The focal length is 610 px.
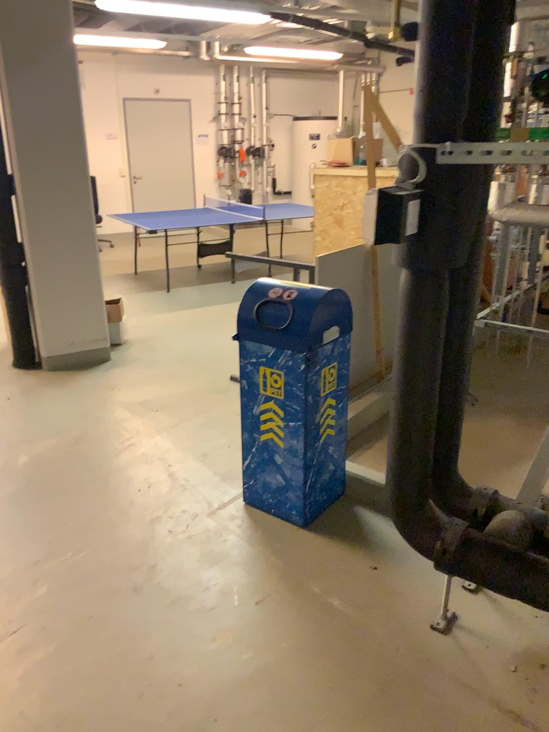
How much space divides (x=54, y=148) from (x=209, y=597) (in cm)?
326

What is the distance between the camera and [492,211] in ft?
11.0

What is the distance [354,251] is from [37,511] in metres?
2.44

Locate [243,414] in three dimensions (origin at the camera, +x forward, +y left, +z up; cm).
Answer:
(284, 14, -26)

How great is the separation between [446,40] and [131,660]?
2.15m

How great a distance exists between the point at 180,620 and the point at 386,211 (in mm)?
1611

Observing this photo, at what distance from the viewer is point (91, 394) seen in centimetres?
416

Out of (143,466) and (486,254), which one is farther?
(486,254)

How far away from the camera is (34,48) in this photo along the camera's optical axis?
156 inches

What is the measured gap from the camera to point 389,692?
194 cm

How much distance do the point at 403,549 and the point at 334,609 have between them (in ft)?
1.49

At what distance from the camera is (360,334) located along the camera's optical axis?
4.22 metres

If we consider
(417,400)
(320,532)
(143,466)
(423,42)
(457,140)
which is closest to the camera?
(423,42)

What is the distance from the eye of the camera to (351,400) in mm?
3928

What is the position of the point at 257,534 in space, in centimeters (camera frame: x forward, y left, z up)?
(272, 7, -79)

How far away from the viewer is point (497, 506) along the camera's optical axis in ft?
7.32

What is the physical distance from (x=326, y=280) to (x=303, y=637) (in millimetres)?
2270

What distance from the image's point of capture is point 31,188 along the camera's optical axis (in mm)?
4273

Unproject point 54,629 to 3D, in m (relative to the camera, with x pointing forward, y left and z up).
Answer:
(2.20, 0.79, -0.98)

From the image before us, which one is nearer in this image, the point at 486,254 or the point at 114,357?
the point at 486,254

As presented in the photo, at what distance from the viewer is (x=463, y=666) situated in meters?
2.03

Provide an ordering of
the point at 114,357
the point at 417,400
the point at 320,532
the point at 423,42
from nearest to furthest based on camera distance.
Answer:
the point at 423,42 < the point at 417,400 < the point at 320,532 < the point at 114,357

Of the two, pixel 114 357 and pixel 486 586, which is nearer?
pixel 486 586
